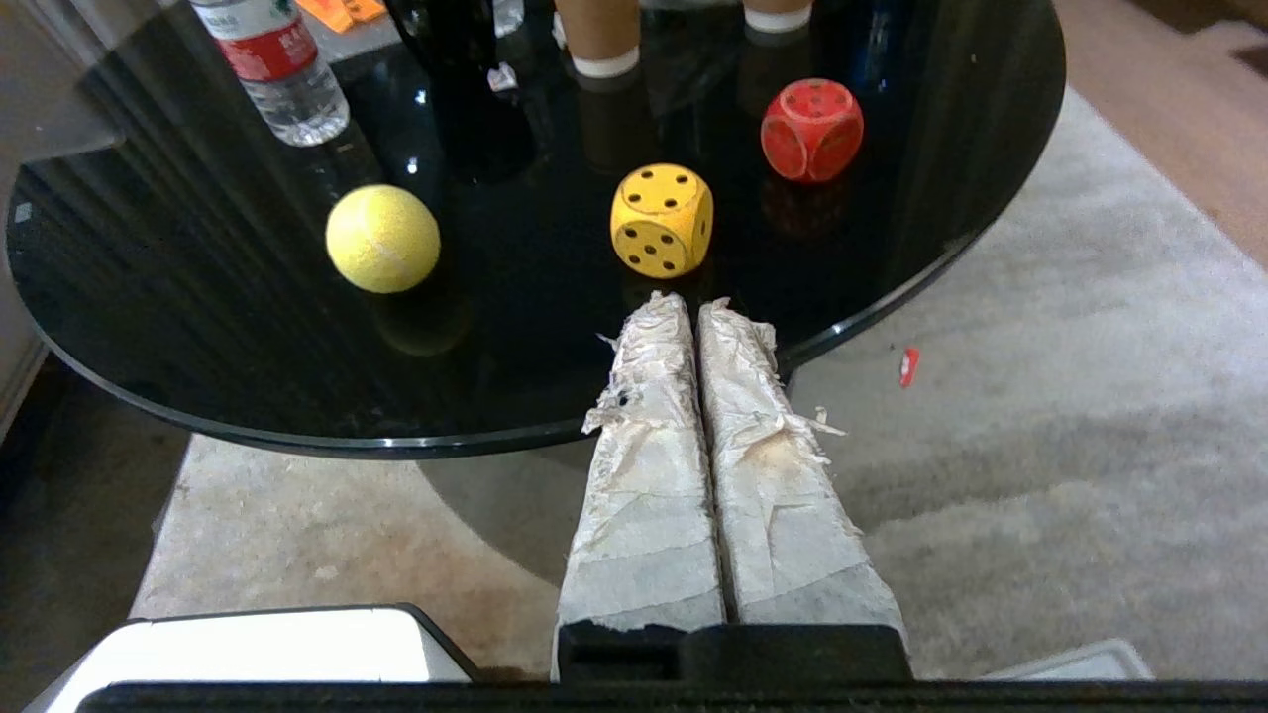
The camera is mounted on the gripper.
the tennis ball span across:
6.5 cm.
the yellow die at (662, 220) width estimate:
6.0 cm.
camera range to the tennis ball:
35.9 cm.
est. distance the yellow die at (662, 220) to the tennis ball:
15.9 cm.
the red die at (812, 129) breadth:
6.5 cm.
